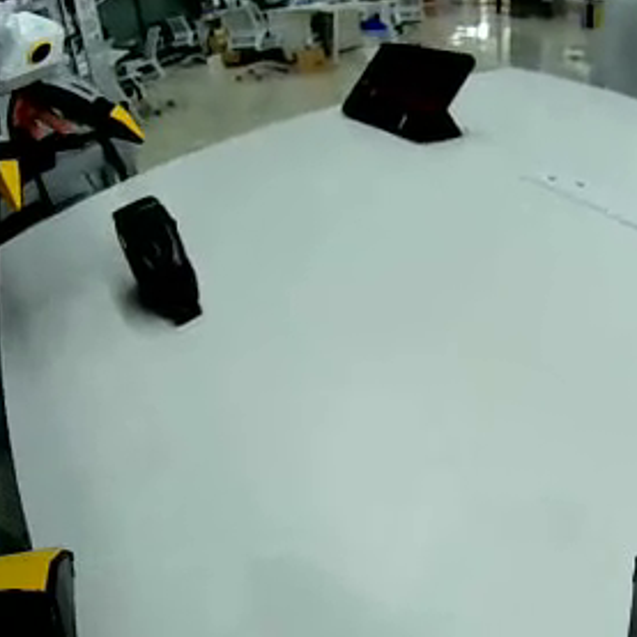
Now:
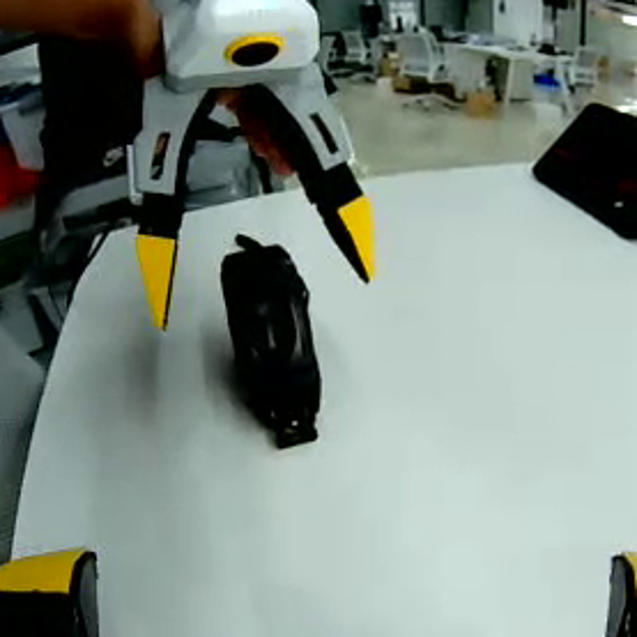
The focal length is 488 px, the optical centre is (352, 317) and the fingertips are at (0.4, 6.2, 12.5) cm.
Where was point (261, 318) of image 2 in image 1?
[147, 238]
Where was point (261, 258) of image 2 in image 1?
[137, 207]
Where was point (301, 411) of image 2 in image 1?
[186, 299]
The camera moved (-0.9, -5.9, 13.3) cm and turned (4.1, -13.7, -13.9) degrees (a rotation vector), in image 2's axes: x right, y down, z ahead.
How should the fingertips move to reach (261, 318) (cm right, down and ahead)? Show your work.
Same point in image 1: (147, 238)
Lens distortion: too large to triangulate
Depth: about 26.4 cm
Right of the camera = (x - centre x) * depth / focal length = (261 - 352) * 26.4 / 488 = -4.9 cm
Down from the camera = (y - centre y) * depth / focal length = (318 - 317) * 26.4 / 488 = 0.1 cm
Offset = (right, down, depth) - fingertips = (-4.9, 0.1, 26.4) - (0.4, 6.2, 12.5) = (-5.3, -6.1, 13.9) cm
Is that point where the fingertips would close? no
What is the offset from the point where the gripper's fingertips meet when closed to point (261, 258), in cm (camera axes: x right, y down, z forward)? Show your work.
Same point in image 1: (137, 207)
Lens distortion: too large to triangulate
Depth: about 28.1 cm
Right of the camera: about -5.4 cm
Down from the camera: about -3.5 cm
Offset = (right, down, depth) - fingertips = (-5.4, -3.5, 28.1) - (0.4, 6.2, 12.5) = (-5.8, -9.7, 15.6) cm
Is that point where the fingertips would close? no
